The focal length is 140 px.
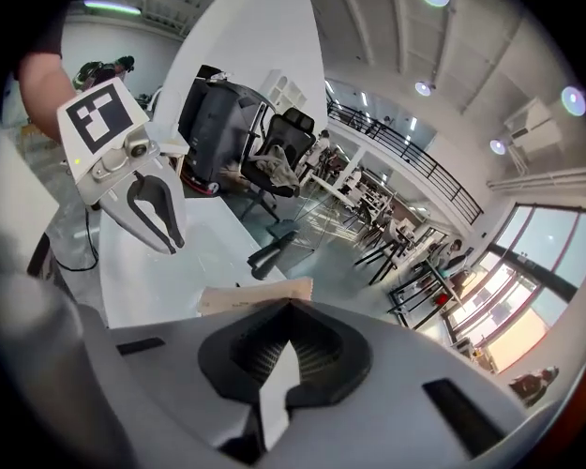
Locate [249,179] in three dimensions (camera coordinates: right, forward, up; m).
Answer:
(-0.363, 1.118, 0.461)

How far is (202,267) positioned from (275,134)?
1.491 meters

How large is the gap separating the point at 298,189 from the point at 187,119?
1.379m

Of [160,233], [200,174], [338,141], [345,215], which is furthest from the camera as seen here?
[338,141]

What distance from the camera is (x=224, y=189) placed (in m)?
1.384

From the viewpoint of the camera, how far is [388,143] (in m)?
4.225

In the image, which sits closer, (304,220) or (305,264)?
(305,264)

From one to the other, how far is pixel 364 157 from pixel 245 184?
5574mm

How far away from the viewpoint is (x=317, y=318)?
0.074 m

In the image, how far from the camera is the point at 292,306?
0.320ft

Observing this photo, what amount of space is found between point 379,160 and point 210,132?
5.877m

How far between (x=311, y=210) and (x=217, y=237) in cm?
236.8

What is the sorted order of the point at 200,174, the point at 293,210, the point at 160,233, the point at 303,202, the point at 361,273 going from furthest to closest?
the point at 303,202 > the point at 293,210 > the point at 361,273 > the point at 200,174 > the point at 160,233

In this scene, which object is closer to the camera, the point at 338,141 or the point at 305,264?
the point at 305,264

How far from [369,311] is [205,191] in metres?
2.066

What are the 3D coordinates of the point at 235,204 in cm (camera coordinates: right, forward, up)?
(-60.4, 141.9, 32.0)

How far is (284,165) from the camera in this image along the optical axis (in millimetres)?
1277

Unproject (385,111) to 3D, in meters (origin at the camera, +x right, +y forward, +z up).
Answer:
(3.524, 3.720, 4.640)

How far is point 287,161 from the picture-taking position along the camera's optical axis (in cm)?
137.7

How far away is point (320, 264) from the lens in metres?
1.498

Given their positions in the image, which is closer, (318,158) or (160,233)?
(160,233)

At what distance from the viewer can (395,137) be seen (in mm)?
3988

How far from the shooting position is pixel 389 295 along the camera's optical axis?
1.784 meters
